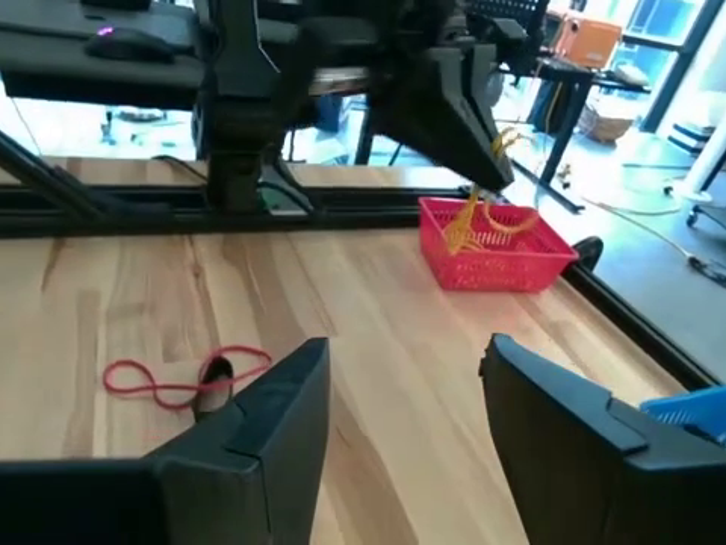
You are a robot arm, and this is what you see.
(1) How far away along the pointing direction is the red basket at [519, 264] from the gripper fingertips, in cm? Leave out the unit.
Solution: 39
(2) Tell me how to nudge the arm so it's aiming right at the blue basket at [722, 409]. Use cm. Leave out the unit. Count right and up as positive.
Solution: (+27, -18)
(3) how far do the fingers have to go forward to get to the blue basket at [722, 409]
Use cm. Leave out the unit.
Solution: 22
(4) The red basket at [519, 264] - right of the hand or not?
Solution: Yes
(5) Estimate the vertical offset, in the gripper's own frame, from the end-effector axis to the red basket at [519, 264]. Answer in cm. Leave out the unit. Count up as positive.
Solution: -12
